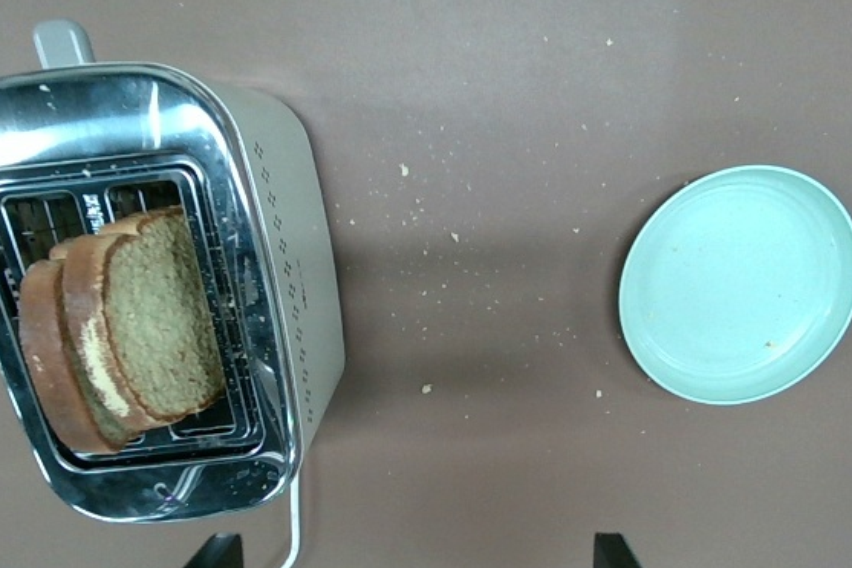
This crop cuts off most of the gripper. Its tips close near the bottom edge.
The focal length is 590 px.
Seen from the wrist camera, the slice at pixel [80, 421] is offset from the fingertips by 16.8 cm to the left.
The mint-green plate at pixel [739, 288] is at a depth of 49.7 cm.
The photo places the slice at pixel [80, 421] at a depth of 27.7 cm.
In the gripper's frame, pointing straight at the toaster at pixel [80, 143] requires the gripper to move up.
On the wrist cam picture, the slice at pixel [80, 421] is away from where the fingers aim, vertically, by 0.5 cm up.
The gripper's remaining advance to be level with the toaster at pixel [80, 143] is 12.8 cm.
